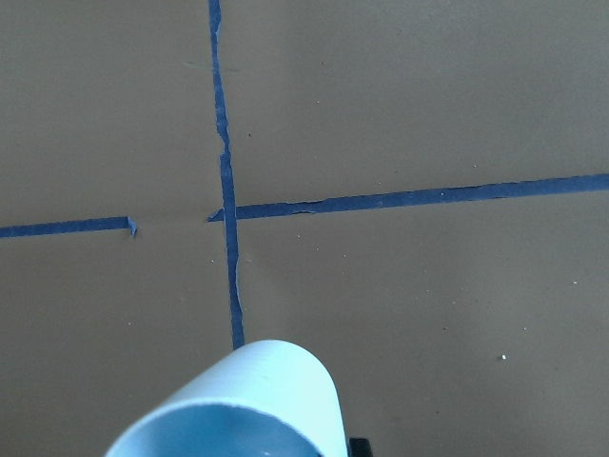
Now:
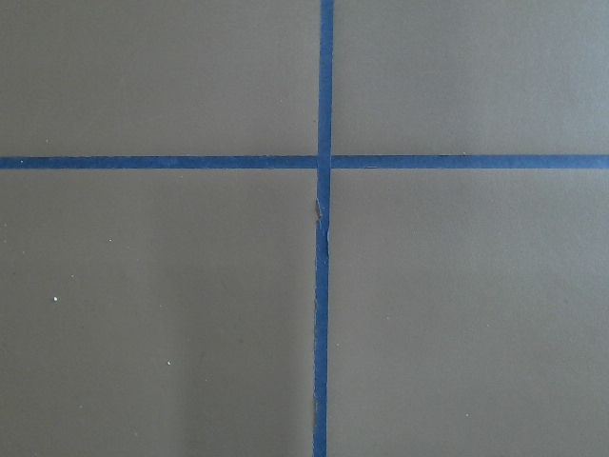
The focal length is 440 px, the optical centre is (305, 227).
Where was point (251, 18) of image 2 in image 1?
out of view
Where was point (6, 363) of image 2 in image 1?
[442, 434]
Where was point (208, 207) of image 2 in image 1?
out of view
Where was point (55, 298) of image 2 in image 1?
[504, 356]
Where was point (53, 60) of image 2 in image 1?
[474, 66]
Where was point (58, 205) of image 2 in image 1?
[497, 243]
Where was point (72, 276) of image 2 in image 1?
[525, 329]
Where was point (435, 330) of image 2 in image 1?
out of view
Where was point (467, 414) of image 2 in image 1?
out of view
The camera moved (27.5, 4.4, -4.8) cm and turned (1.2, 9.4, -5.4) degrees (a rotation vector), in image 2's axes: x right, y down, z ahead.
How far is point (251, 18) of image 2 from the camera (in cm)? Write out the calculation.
Match in image 1: out of view, so can't triangulate
Depth ≈ 34.0 cm
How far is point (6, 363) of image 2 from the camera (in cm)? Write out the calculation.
Match in image 1: (442, 434)
Lens distortion: small
Without the rotation = (442, 434) rotated by (-1.2, -9.4, 5.4) degrees = (347, 447)
Disparity in x = 347 - 6 = 341 px
Pixels from centre = 347 - 305 = 42 px
Depth = (focal length × move right - pixels from centre × move ahead) / disparity = (440 × 27.5 - 42 × (-4.8)) / 341 = (12100 - (-201.6)) / 341 = 12301.6 / 341 = 36.1 cm
